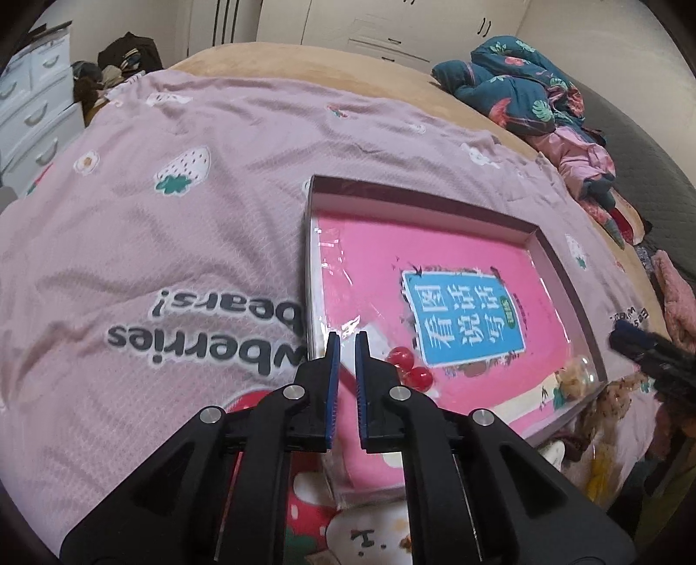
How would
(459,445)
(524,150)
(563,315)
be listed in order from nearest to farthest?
(459,445)
(563,315)
(524,150)

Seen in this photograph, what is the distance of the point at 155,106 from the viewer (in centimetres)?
28.3

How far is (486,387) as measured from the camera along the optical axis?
177 mm

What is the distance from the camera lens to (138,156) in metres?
0.210

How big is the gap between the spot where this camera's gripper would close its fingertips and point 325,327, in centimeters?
4.7

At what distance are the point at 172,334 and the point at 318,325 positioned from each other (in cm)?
9.7

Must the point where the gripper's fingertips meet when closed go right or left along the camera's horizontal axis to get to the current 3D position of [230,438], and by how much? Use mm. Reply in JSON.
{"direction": "left", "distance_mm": 33}

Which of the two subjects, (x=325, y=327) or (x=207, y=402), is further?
(x=325, y=327)

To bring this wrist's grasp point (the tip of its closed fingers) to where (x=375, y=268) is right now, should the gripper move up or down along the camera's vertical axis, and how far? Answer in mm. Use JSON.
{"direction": "up", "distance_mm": 41}

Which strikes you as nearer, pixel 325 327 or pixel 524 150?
pixel 325 327

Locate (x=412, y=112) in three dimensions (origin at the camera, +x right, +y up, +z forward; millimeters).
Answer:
(132, 332, 459)

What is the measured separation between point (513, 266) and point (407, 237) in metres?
0.147

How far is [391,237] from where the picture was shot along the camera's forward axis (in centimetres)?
24.3

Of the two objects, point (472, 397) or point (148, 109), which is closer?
point (472, 397)

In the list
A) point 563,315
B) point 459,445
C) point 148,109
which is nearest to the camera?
point 459,445

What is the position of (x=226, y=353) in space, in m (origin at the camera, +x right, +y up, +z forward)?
(-0.072, -0.046, 0.144)

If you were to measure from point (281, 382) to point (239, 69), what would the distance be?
0.767 m

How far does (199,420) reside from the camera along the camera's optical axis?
60 mm

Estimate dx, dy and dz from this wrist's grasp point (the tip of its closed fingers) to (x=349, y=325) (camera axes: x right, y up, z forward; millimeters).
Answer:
(2, 2, 51)

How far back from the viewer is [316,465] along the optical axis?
123mm

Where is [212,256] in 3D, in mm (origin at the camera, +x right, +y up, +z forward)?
(-95, 15, 173)

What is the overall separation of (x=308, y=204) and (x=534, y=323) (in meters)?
0.253

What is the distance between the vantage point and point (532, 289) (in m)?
0.264

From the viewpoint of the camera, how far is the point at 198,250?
17.2 centimetres

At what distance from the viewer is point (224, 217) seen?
193 mm

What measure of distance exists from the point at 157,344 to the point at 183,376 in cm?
2.8

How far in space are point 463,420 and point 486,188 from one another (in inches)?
14.96
